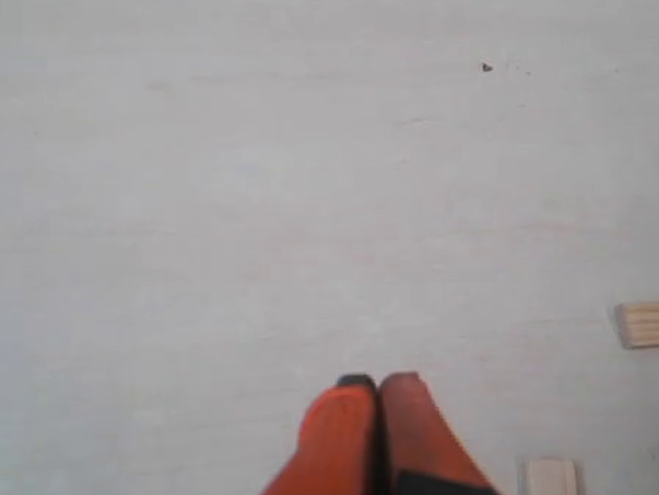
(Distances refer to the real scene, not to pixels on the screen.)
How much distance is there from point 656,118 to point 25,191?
28.6 centimetres

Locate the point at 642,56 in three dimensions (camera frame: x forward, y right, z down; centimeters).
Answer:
(36.4, 16.1, -9.8)

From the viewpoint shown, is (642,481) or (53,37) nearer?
(642,481)

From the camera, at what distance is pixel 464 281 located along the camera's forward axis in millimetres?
292

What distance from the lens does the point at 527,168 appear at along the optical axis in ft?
1.053

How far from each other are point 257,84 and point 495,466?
0.596 ft

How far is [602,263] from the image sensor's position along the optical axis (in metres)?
0.308

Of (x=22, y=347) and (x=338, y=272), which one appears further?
(x=338, y=272)

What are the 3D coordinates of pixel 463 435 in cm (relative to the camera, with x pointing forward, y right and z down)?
(26.7, 4.9, 6.9)

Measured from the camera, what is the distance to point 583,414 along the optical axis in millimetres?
279

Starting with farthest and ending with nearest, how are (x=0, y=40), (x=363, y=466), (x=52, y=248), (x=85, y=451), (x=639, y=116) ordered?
(x=639, y=116)
(x=0, y=40)
(x=52, y=248)
(x=85, y=451)
(x=363, y=466)

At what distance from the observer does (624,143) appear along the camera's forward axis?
33.8cm

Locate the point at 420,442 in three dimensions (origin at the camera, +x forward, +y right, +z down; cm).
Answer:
(9.2, 1.2, 2.5)

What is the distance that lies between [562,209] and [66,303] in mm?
206

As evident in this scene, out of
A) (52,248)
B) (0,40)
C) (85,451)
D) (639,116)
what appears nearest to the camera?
(85,451)

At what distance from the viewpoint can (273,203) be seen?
28.9 cm

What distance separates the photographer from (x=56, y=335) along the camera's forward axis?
0.833 feet

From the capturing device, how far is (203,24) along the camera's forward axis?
317 millimetres

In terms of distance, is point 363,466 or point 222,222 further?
point 222,222

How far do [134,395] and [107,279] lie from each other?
0.141 ft

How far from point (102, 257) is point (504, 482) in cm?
16.7

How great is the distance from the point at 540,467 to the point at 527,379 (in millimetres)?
33

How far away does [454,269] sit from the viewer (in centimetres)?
29.3
